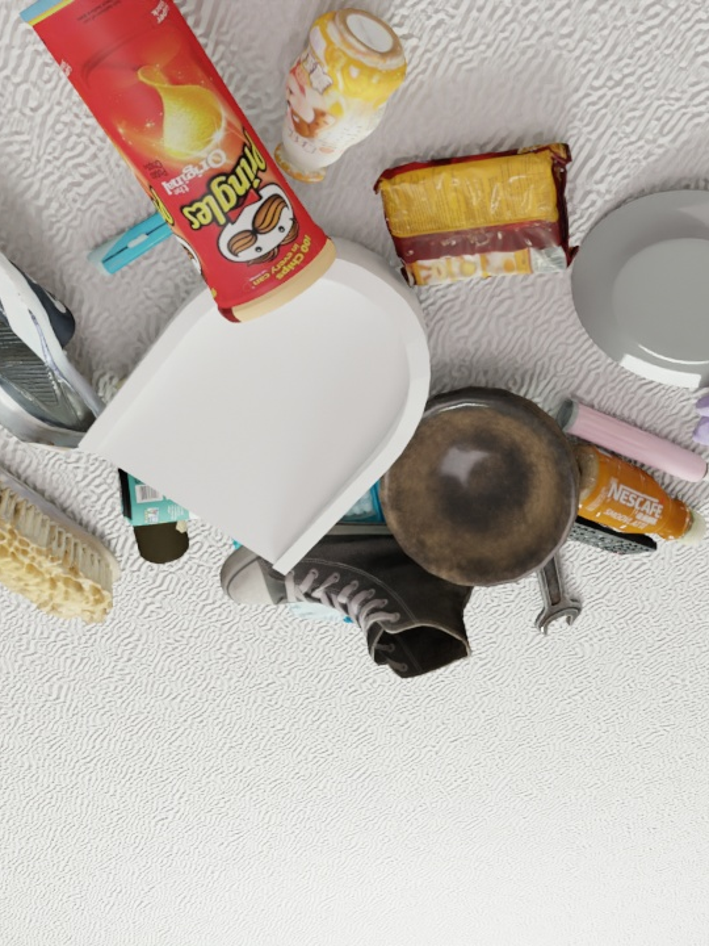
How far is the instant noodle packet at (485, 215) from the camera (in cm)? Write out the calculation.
Edge pixels: (373, 187), (571, 160)
True size ≈ 13.8 cm
Size in the image = √((571 − 373)² + (187 − 160)²) = 200 px
Focal length ≈ 1200 px
Distance = focal length × true size / size in the image = 1200 × 13.8 / 200 = 82.8 cm
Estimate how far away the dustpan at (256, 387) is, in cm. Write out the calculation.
Edge pixels: (382, 259), (191, 513)
True size ≈ 23.7 cm
Size in the image = √((382 − 191)² + (513 − 259)²) = 318 px
Distance = focal length × true size / size in the image = 1200 × 23.7 / 318 = 89.4 cm
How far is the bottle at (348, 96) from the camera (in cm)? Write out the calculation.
Edge pixels: (376, 16), (295, 179)
True size ≈ 11.4 cm
Size in the image = √((376 − 295)² + (179 − 16)²) = 182 px
Distance = focal length × true size / size in the image = 1200 × 11.4 / 182 = 75.2 cm
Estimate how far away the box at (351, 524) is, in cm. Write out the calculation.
Edge pixels: (378, 484), (296, 615)
True size ≈ 14.1 cm
Size in the image = √((378 − 296)² + (615 − 484)²) = 155 px
Distance = focal length × true size / size in the image = 1200 × 14.1 / 155 = 109.2 cm
